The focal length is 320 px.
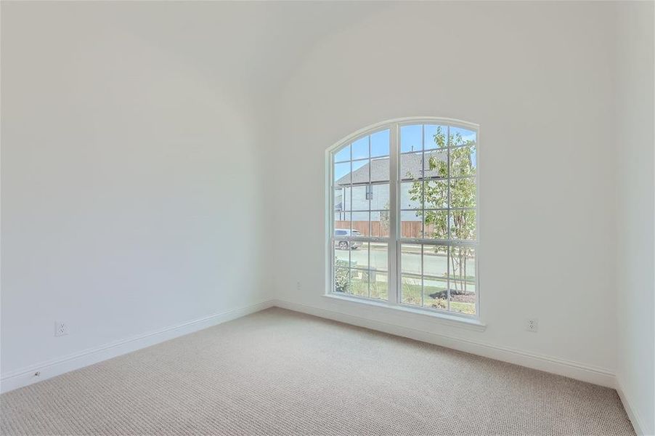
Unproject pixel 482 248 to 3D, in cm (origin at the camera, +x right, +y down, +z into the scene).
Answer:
(142, 28, 294)

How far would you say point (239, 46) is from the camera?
140 inches

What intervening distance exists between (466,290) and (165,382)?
271cm

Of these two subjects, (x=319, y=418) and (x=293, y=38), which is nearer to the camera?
(x=319, y=418)

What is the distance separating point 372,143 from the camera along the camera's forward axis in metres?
3.75

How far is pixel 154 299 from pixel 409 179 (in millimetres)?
2896

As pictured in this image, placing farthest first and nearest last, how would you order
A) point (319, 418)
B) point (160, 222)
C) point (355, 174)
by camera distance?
1. point (355, 174)
2. point (160, 222)
3. point (319, 418)

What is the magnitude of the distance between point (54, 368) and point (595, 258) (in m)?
4.28

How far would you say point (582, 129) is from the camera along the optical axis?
2490 millimetres

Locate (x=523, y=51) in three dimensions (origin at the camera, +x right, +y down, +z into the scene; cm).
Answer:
(167, -141, 272)

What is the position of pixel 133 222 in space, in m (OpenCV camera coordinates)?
(-1.83, 0.04, 3.04)

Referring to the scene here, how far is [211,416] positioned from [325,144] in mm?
3015

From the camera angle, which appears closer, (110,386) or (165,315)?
(110,386)

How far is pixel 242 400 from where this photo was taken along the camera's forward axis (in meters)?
2.18

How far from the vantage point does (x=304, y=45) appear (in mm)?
3914

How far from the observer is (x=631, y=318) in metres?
2.03

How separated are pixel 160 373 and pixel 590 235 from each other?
11.6ft

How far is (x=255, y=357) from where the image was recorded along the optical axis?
287 cm

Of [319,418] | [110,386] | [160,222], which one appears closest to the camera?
[319,418]

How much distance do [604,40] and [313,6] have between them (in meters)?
2.58

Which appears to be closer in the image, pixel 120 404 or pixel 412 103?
pixel 120 404

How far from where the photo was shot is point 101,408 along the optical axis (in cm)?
210

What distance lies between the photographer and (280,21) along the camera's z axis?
3529mm
